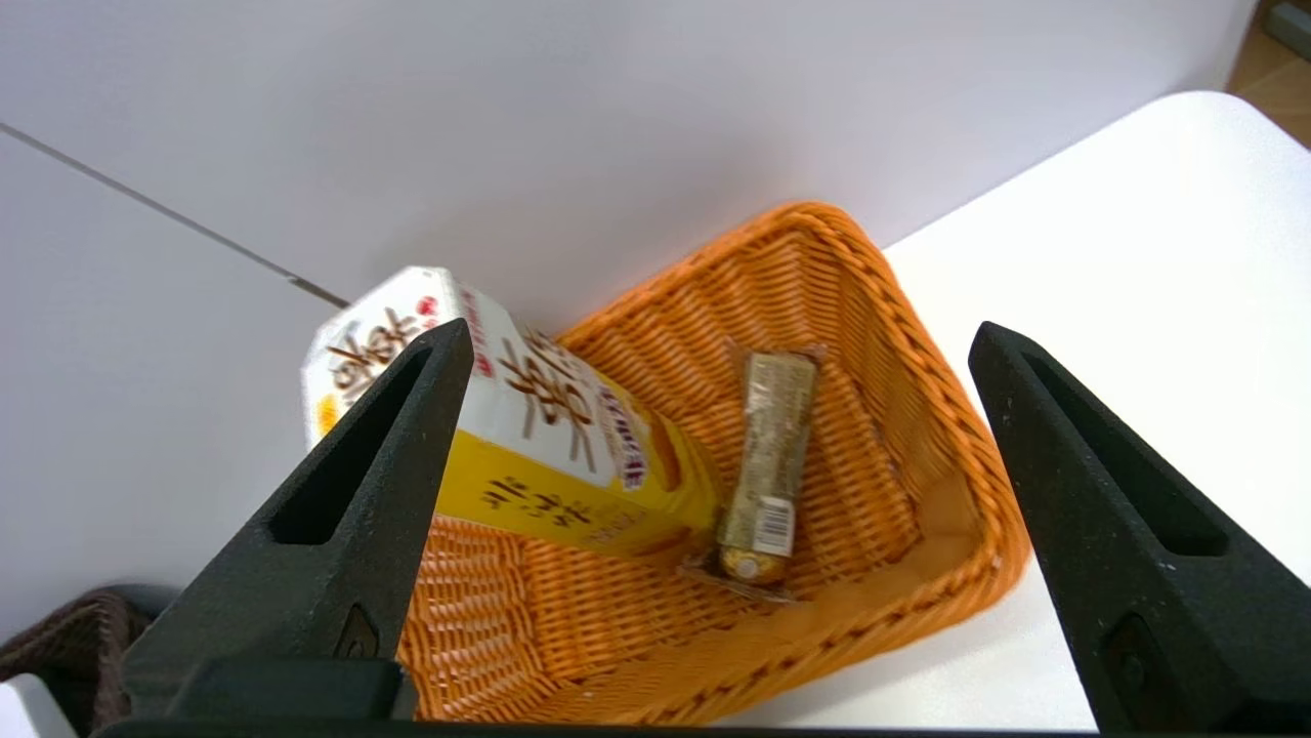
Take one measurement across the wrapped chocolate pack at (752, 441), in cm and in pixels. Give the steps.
True size ≈ 11.6 cm
Opposite edges: (735, 591), (763, 353)
Size in the image = √((763 − 735)² + (591 − 353)²) = 240 px
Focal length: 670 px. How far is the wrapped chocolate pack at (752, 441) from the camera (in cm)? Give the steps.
Distance = focal length × true size ÷ size in the image = 670 × 11.6 ÷ 240 = 32.4 cm
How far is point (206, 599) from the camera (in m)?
0.066
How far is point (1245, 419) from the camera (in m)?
0.281
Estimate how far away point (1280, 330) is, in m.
0.288
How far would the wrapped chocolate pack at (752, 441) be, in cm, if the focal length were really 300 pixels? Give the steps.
Distance = focal length × true size ÷ size in the image = 300 × 11.6 ÷ 240 = 14.5 cm
